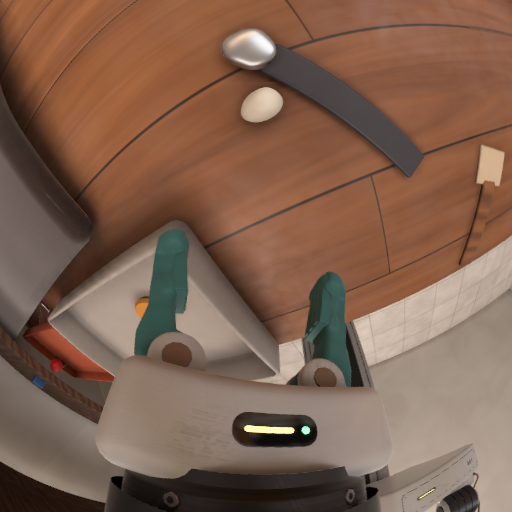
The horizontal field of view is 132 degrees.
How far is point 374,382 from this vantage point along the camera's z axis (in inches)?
67.58

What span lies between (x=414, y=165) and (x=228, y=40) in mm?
178

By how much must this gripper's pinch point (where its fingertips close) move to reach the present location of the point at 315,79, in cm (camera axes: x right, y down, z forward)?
(4.4, -13.2, -0.4)

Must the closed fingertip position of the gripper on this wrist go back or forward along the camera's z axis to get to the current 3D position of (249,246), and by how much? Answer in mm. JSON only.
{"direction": "forward", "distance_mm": 83}

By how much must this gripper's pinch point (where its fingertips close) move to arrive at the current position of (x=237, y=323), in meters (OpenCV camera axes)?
(-0.016, 0.058, 0.081)

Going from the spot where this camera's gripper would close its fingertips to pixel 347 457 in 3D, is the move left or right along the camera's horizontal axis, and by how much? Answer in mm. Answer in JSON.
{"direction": "right", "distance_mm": 22}

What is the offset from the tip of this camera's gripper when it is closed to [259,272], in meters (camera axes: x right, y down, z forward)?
(0.005, 0.011, 0.100)

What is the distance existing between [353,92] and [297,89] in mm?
43

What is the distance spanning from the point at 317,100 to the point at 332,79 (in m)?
0.02

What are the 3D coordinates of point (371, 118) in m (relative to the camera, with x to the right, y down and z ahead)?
(0.089, -0.106, 0.132)

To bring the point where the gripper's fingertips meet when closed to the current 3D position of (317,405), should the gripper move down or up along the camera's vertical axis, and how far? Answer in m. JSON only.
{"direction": "down", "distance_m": 0.030}

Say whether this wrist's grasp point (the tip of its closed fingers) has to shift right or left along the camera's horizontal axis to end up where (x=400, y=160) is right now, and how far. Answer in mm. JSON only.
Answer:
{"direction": "right", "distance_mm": 123}

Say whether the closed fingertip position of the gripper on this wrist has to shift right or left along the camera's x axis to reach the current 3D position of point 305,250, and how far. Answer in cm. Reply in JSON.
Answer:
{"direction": "right", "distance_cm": 4.8}

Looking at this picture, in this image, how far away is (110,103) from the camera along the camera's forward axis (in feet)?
0.42

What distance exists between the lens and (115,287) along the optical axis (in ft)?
0.77

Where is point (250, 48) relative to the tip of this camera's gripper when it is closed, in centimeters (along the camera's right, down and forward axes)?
(-0.3, -14.5, -2.0)

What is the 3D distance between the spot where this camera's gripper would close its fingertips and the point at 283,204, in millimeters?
81

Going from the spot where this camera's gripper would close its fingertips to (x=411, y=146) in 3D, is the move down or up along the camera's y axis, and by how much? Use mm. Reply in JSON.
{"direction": "up", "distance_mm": 98}

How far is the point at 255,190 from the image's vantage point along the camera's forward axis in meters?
0.18

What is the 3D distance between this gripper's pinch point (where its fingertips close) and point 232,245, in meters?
0.09
